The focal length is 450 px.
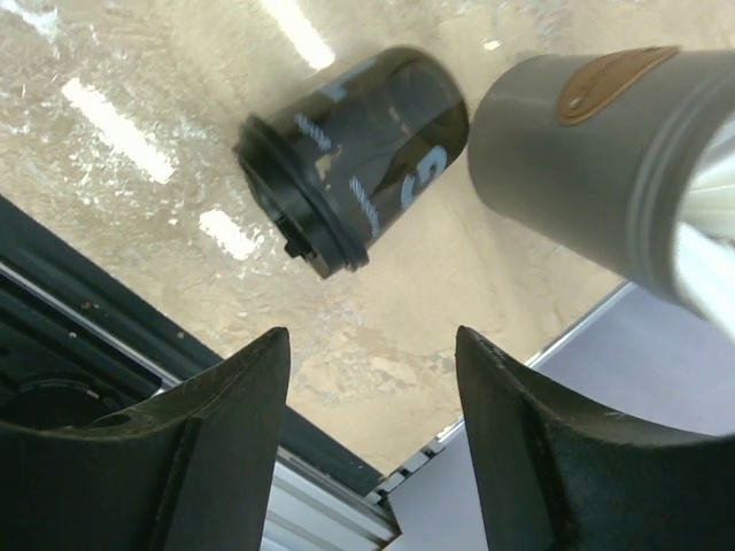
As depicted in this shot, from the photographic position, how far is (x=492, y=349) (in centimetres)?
11.9

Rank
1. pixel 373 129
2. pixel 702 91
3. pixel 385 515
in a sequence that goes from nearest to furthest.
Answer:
1. pixel 702 91
2. pixel 373 129
3. pixel 385 515

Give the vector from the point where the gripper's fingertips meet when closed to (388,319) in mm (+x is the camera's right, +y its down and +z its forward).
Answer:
(10, 9, 178)

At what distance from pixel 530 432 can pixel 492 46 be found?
254 mm

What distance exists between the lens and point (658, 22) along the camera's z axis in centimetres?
28.9

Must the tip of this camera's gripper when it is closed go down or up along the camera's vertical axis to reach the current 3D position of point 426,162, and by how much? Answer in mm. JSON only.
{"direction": "up", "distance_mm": 76}

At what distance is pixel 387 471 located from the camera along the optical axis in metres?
0.394

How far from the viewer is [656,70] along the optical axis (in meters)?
0.181

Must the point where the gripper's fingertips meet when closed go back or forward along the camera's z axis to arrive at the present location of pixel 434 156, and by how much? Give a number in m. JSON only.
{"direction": "forward", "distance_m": 0.070}

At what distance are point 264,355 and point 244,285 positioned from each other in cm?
17.9

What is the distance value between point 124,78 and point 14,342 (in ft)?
0.519

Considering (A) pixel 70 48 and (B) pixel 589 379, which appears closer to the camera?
(A) pixel 70 48

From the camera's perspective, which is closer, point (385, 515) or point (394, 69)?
point (394, 69)

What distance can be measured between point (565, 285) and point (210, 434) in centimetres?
33.7

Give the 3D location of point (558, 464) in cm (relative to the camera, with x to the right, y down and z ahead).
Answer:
(2.7, 2.7, 6.6)

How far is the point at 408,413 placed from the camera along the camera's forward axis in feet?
1.219

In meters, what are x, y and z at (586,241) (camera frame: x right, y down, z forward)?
(0.098, -0.019, 0.211)

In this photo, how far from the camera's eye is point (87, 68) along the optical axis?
21.6 centimetres

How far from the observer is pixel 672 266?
0.166 m

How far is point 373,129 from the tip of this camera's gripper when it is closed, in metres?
0.098

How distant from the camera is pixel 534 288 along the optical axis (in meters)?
0.354

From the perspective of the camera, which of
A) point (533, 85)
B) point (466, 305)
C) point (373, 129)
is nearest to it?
point (373, 129)

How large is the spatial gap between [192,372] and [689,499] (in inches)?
12.42

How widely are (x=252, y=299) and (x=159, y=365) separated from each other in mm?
82

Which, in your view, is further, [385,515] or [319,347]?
[385,515]

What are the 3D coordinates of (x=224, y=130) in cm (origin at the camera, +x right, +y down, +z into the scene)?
(-8.3, -8.3, 24.4)

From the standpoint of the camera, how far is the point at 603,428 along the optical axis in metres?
0.067
